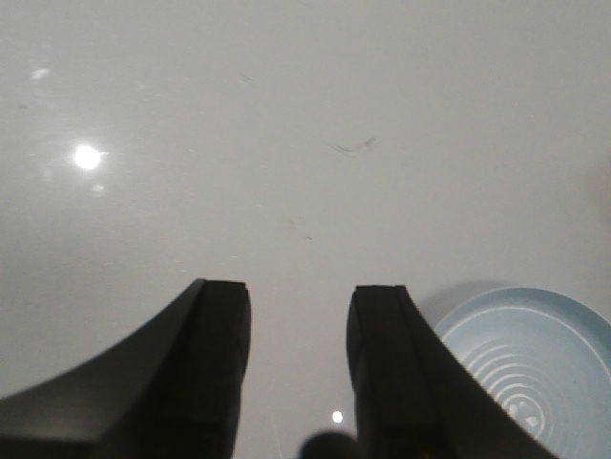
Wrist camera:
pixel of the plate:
(530, 355)
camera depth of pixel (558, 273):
37 cm
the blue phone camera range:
no blue phone in view
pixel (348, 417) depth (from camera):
33 cm
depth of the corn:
no corn in this image
